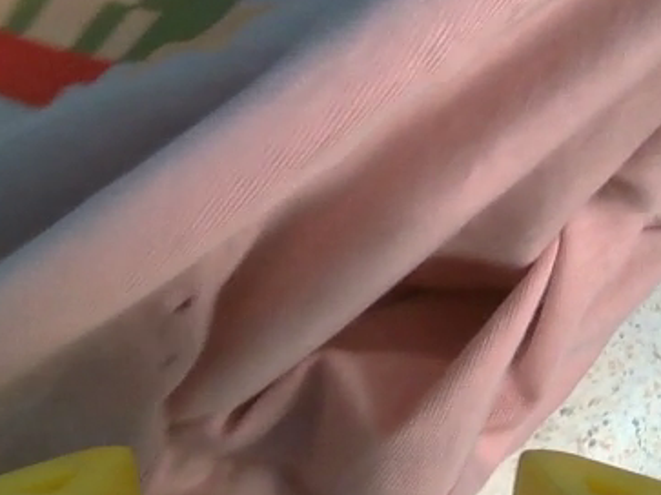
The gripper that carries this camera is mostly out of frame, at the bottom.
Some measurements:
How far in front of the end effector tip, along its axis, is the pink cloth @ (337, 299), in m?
about 0.037 m
